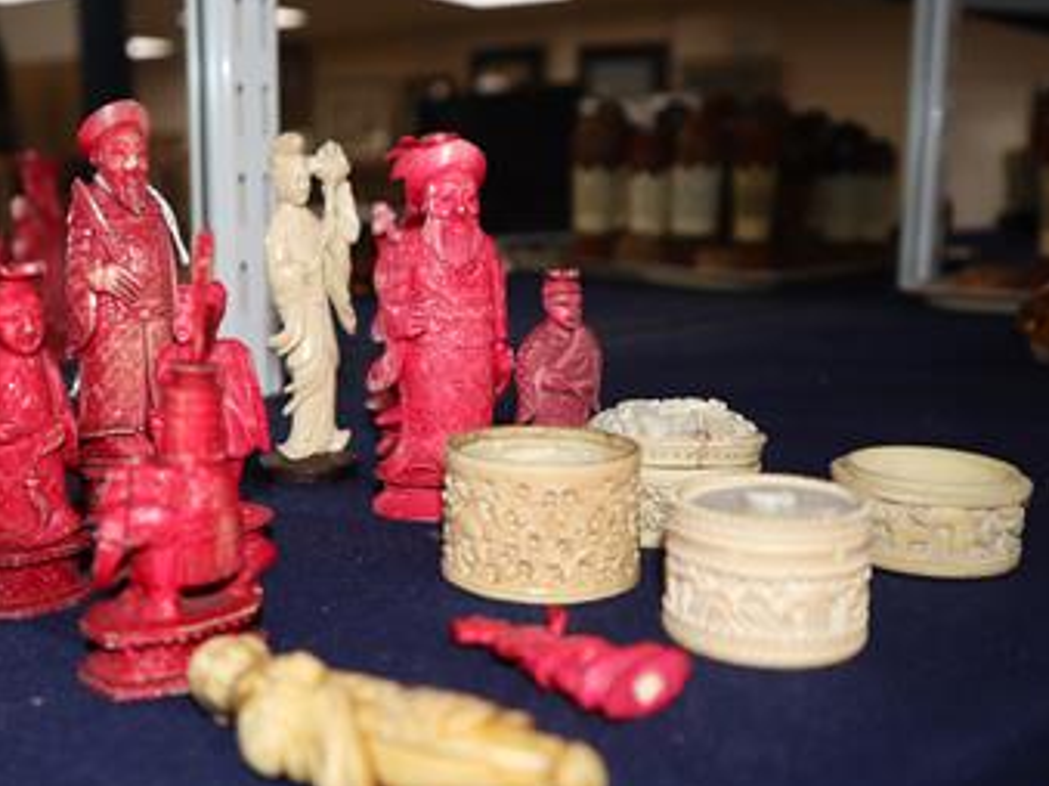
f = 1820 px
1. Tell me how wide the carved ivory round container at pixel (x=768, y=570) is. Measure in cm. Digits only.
4.5
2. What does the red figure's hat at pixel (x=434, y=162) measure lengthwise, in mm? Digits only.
27
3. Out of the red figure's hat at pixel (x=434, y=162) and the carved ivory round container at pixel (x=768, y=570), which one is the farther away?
red figure's hat
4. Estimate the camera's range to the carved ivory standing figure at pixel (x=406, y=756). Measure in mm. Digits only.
342
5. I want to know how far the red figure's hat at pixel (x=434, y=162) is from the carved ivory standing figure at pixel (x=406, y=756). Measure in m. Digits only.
0.230
